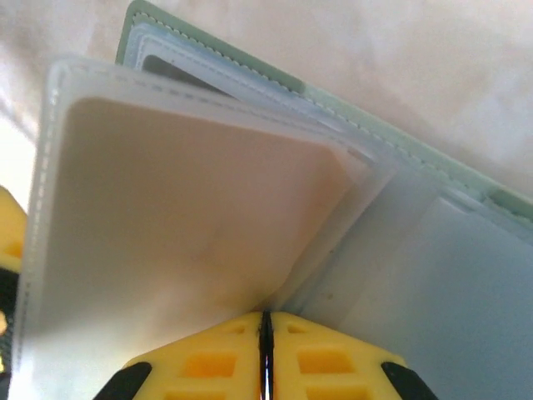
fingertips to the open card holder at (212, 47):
Left: 0.6 inches, then up: 2.8 inches, then forward: 1.1 inches
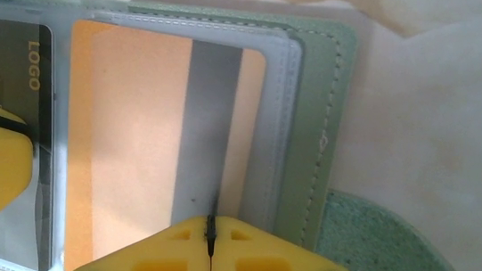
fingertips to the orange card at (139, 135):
Left: 0.8 inches, then up: 0.8 inches, then forward: 0.7 inches
